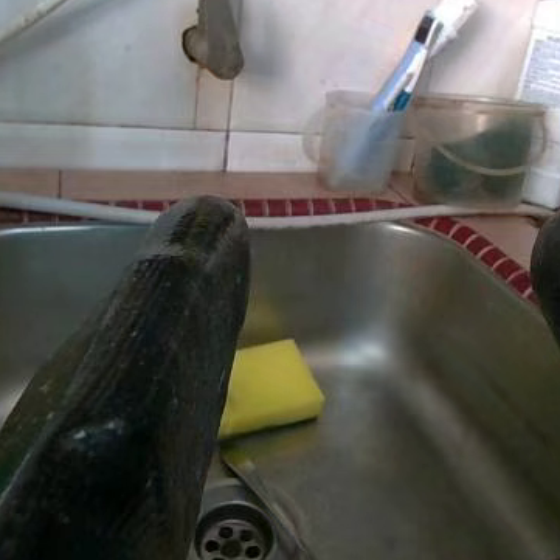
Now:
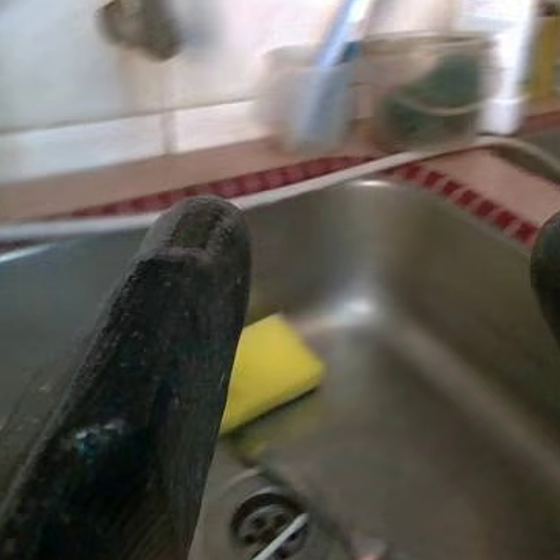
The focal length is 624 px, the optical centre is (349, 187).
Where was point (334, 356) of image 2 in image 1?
[338, 392]
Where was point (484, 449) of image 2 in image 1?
[468, 514]
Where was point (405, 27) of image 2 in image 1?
[465, 90]
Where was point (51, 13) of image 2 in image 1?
[140, 28]
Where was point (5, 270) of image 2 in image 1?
[50, 240]
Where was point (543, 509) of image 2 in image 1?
out of view
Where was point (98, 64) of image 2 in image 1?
[173, 78]
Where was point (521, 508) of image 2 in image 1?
out of view
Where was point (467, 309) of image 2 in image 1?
[477, 368]
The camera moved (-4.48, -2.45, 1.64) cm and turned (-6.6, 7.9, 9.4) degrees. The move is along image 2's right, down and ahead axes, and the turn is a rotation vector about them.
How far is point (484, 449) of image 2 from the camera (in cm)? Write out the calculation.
In image 1: (468, 514)
Lens distortion: small
Corrected for the turn = (468, 514) rotated by (6.6, -7.9, -9.4) degrees = (420, 407)
Shift in x = 420 − 484 = -64 px
Pixels from centre = 420 − 349 = 71 px
Depth = (focal length × move right − pixels from centre × move ahead) / shift = (624 × (-4.48) − 71 × 1.64) / (-64) = (-2795.52 − 116.44) / (-64) = -2911.96 / (-64) = 45.5 cm
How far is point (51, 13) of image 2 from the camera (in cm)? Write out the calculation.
In image 1: (140, 28)
Lens distortion: small
Corrected for the turn = (140, 28) rotated by (6.6, -7.9, -9.4) degrees = (-3, -16)
Shift in x = -3 − 51 = -54 px
Pixels from centre = -3 − 349 = -352 px
Depth = (focal length × move right − pixels from centre × move ahead) / shift = (624 × (-4.48) − (-352) × 1.64) / (-54) = (-2795.52 − (-577.28)) / (-54) = -2218.24 / (-54) = 41.1 cm
